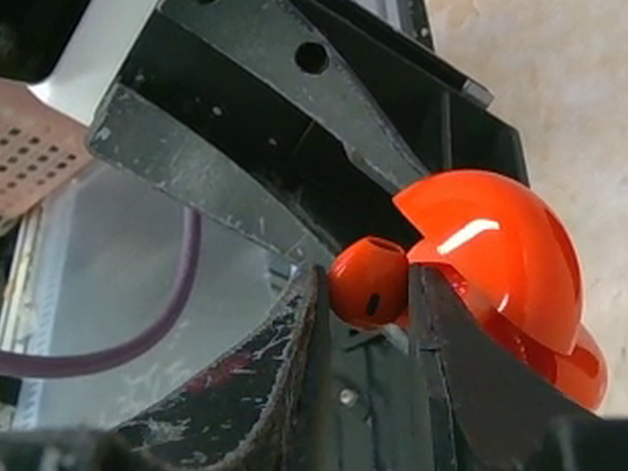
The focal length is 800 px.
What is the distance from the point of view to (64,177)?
37.74 inches

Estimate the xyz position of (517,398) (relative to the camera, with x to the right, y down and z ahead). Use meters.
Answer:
(0.022, 0.017, 0.084)

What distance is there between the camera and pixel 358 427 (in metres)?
0.488

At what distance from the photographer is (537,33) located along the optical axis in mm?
509

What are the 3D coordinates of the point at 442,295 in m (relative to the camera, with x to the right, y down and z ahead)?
(0.020, 0.009, 0.125)

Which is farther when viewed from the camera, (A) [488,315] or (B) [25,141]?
(B) [25,141]

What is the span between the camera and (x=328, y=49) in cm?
18.7

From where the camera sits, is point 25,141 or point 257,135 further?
point 25,141

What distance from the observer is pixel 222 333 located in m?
0.628

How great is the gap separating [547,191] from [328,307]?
35.6 centimetres

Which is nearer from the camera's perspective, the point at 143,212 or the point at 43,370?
the point at 43,370

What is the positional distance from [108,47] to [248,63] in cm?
4.3

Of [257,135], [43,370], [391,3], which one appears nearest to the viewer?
[257,135]

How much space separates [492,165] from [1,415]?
74.3cm

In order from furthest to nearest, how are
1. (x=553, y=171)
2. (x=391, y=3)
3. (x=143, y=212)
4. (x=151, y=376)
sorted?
1. (x=143, y=212)
2. (x=151, y=376)
3. (x=391, y=3)
4. (x=553, y=171)

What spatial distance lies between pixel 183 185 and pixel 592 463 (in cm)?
17.9

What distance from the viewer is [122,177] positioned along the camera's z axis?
87.4 centimetres

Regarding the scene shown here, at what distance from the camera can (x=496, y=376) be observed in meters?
0.091

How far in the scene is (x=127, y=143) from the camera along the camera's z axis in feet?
0.681

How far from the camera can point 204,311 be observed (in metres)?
0.660

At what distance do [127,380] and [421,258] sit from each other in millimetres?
596

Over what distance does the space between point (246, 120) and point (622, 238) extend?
26.4cm

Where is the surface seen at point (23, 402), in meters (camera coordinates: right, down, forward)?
(-0.281, 0.162, 0.825)
